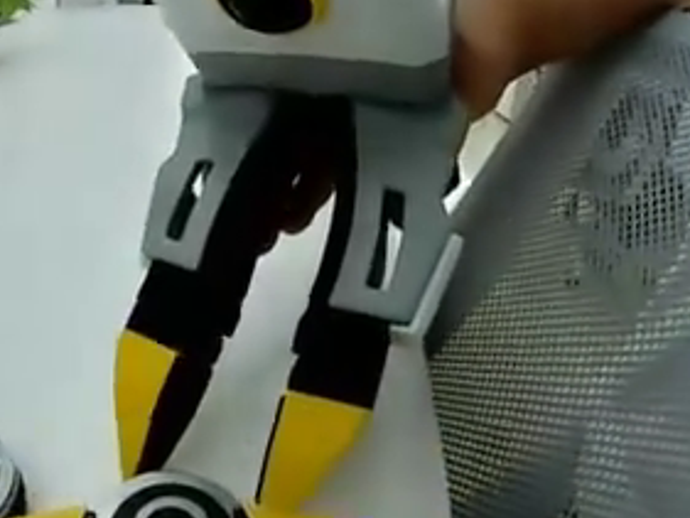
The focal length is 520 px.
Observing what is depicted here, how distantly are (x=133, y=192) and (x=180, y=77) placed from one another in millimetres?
355

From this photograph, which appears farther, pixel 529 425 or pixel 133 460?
pixel 529 425

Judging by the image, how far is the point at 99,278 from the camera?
225 millimetres

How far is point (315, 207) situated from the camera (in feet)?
0.643

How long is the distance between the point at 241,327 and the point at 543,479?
13.8 cm

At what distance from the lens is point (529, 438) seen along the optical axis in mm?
185

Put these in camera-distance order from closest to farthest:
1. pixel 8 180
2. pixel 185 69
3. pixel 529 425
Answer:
pixel 529 425, pixel 8 180, pixel 185 69

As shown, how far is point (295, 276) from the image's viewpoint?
0.260 metres

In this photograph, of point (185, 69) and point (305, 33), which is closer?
point (305, 33)

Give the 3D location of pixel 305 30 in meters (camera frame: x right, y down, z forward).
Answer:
(-0.007, -0.054, 0.115)

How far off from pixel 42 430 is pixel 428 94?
0.526ft

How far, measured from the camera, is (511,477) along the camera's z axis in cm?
17.9

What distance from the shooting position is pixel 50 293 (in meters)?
0.207

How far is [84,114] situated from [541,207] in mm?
410

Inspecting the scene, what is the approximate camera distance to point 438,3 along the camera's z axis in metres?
0.113

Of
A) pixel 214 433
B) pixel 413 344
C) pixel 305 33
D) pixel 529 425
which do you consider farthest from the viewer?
pixel 413 344

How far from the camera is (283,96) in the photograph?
0.151m

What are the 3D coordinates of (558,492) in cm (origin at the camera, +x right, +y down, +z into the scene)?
(8.1, 7.8, 16.1)

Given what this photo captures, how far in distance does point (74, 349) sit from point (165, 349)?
0.237ft

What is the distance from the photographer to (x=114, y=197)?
297 millimetres

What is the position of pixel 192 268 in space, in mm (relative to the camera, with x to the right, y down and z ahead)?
(-43, 3, 143)

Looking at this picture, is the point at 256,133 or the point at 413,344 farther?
the point at 413,344

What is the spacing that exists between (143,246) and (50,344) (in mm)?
75
